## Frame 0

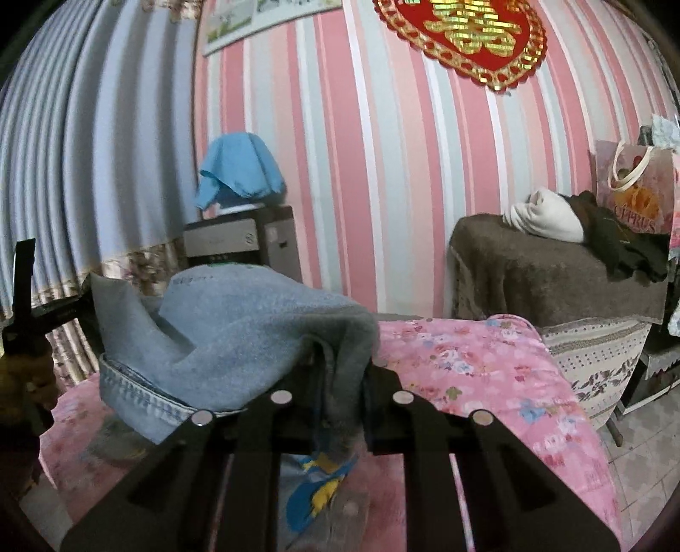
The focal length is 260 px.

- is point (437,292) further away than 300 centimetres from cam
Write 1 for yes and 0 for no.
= 0
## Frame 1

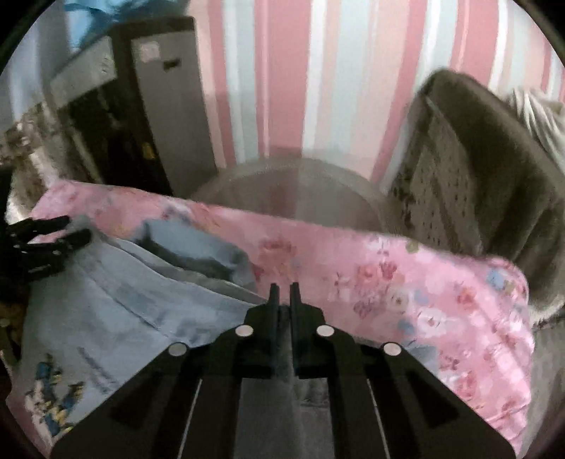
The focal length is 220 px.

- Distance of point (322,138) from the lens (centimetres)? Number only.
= 62.9
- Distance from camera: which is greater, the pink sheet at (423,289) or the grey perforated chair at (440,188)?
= grey perforated chair
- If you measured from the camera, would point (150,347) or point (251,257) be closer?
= point (150,347)
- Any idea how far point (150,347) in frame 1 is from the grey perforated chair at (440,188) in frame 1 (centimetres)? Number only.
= 54.5
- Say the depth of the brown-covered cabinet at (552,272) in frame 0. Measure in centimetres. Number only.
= 46.5
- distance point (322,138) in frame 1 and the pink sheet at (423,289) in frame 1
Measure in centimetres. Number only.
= 57.0
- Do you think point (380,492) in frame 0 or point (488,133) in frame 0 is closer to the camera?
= point (380,492) in frame 0
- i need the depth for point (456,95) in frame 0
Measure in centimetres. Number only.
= 77.4
